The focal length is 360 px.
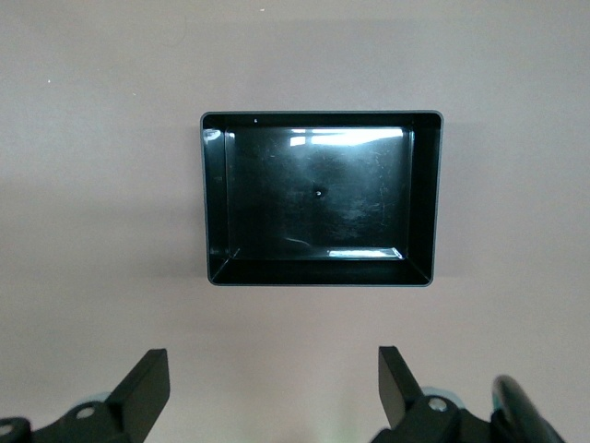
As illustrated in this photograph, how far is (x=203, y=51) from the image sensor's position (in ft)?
1.809

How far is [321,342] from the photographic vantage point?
630mm

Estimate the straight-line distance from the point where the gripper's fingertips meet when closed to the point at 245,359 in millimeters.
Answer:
518

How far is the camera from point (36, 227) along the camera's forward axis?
2.002ft

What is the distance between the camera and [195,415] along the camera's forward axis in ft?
2.178

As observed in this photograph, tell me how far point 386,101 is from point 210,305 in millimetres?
449

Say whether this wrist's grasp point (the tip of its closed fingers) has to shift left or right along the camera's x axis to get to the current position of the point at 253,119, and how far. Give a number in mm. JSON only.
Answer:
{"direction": "left", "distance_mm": 53}

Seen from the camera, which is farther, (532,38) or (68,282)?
(68,282)

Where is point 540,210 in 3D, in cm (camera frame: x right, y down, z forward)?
(39.4, -2.0, 57.3)

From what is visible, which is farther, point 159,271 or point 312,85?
point 159,271

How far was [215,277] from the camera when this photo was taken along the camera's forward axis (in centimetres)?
52.3

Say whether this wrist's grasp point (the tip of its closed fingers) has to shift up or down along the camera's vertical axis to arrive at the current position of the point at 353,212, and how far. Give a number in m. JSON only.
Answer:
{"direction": "up", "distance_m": 0.077}

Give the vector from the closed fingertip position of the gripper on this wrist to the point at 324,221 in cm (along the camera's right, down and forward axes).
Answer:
(5.7, -6.1, 43.0)

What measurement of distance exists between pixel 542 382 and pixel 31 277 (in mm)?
924

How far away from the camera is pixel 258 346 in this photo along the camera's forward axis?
0.635 meters

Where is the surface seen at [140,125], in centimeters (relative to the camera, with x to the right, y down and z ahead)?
(-25.4, -15.7, 57.5)

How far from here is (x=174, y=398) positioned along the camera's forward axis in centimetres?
65.9

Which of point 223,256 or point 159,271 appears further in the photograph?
point 159,271

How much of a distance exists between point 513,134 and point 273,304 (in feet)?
1.564

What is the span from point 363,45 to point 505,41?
21.2 centimetres

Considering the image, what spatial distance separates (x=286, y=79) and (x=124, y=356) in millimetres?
563

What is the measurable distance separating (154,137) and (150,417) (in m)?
0.525

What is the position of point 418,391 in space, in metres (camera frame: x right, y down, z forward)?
(0.039, 0.055, 0.115)

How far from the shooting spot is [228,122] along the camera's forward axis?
51.9 cm

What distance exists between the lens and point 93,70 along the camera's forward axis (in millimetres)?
562
